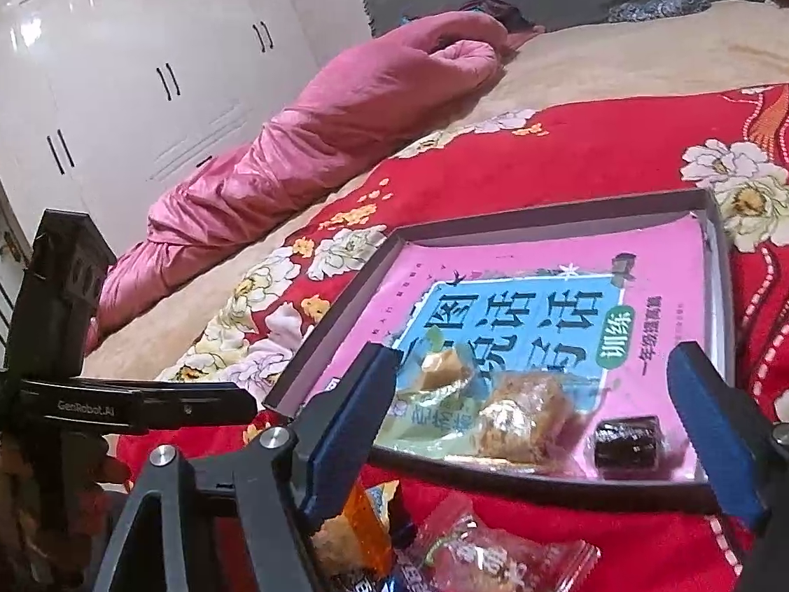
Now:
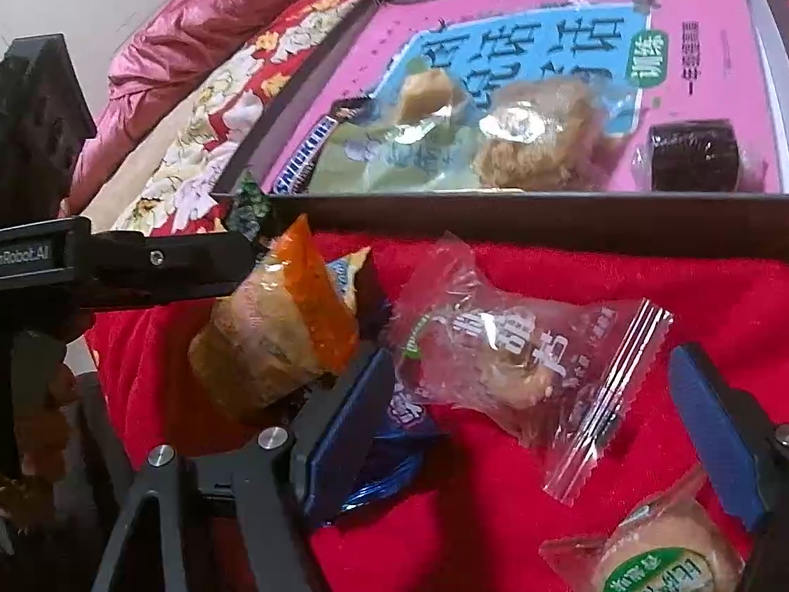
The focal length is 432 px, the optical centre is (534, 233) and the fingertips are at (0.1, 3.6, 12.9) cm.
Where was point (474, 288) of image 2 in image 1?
[471, 528]
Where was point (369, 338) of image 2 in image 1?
[399, 547]
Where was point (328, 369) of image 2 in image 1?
[371, 566]
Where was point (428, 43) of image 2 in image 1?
[444, 296]
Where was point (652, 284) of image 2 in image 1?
[592, 531]
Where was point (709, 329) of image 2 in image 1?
[627, 560]
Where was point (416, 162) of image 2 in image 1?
[433, 422]
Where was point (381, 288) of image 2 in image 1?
[407, 512]
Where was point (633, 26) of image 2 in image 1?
[608, 301]
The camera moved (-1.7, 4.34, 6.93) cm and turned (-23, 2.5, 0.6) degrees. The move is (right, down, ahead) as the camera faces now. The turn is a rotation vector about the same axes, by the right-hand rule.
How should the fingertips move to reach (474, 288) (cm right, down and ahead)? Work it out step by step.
Same point in image 1: (471, 528)
Lens distortion: too large to triangulate
Depth by eye ≈ 12.3 cm
Right of the camera = (x - centre x) × depth / focal length = (474 - 534) × 12.3 / 432 = -1.7 cm
Down from the camera = (y - centre y) × depth / focal length = (288 - 233) × 12.3 / 432 = 1.6 cm
Offset = (right, down, depth) - fingertips = (-1.7, 1.6, 12.3) - (0.1, 3.6, 12.9) = (-1.8, -2.0, -0.6) cm
Would the fingertips close on that exact spot? no
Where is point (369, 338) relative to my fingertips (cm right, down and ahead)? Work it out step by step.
Same point in image 1: (399, 547)
Lens distortion: too large to triangulate
Depth by eye ≈ 14.2 cm
Right of the camera ≈ -5.8 cm
Down from the camera ≈ 3.7 cm
Offset = (right, down, depth) - fingertips = (-5.8, 3.7, 14.2) - (0.1, 3.6, 12.9) = (-5.9, 0.1, 1.3) cm
Would the fingertips close on that exact spot? no
